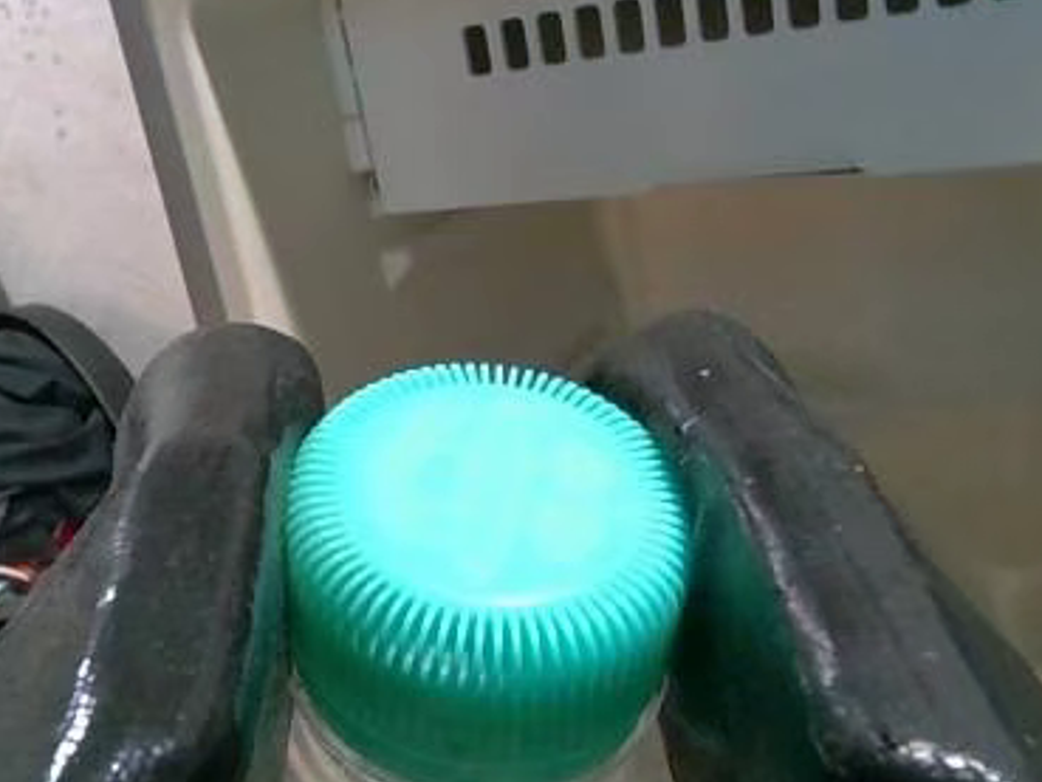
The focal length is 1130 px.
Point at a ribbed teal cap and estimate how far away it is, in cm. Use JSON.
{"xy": [487, 518], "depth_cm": 7.7}
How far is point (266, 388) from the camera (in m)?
0.082
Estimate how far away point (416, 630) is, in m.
0.071
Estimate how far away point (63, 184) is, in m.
1.054
